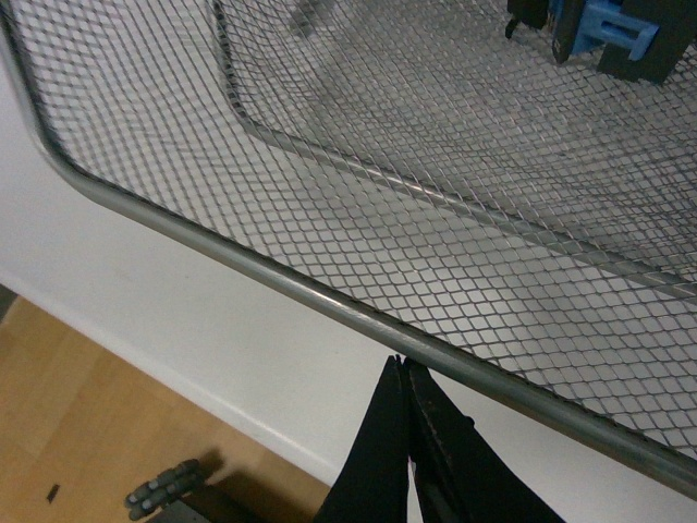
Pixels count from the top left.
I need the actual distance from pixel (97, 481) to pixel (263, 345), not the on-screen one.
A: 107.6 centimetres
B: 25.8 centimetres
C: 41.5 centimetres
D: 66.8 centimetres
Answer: A: 107.6 centimetres
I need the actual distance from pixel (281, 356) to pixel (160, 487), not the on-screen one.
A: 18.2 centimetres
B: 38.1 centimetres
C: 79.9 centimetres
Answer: C: 79.9 centimetres
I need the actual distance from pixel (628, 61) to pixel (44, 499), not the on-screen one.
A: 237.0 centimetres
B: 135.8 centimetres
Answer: B: 135.8 centimetres
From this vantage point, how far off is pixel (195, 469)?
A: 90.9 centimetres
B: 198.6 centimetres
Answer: A: 90.9 centimetres
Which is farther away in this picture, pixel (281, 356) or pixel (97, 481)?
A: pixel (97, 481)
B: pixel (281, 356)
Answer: A: pixel (97, 481)
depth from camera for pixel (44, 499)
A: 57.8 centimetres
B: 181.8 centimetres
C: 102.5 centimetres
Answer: C: 102.5 centimetres
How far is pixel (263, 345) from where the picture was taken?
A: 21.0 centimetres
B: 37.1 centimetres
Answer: A: 21.0 centimetres
